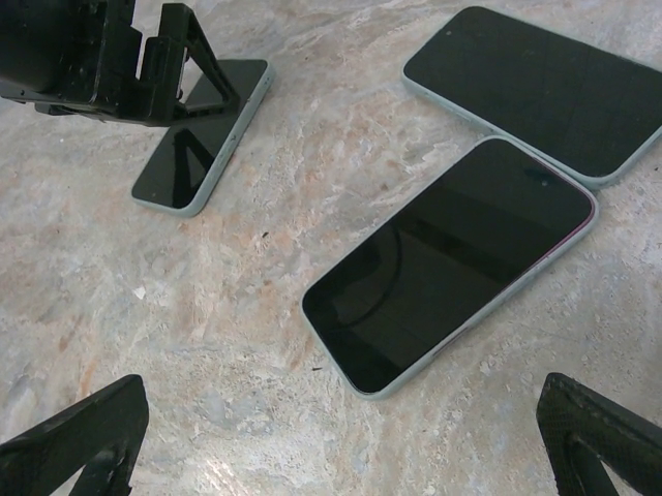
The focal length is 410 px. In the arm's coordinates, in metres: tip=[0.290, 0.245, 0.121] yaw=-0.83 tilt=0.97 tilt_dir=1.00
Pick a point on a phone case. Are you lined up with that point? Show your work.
Phone case: pixel (573, 238)
Where the gripper would land, going straight down: (428, 423)
Error right in the picture ≈ 0.078 m
Error up in the picture ≈ 0.076 m
Picture right, in the arm's axes = (cos(yaw), sin(yaw)) = (cos(-0.83), sin(-0.83)) = (0.675, -0.738)
Picture up, in the arm's axes = (-sin(yaw), cos(yaw)) = (0.738, 0.675)
Move = error right × picture right + error up × picture up = 0.078 × (0.675, -0.738) + 0.076 × (0.738, 0.675) = (0.109, -0.006) m
Target = tip + move = (0.290, 0.245) + (0.109, -0.006) = (0.399, 0.239) m
Length of the move = √(0.109² + (-0.006)²) = 0.109 m
Lined up (within 0.02 m)? 0.109 ≥ 0.02, so no
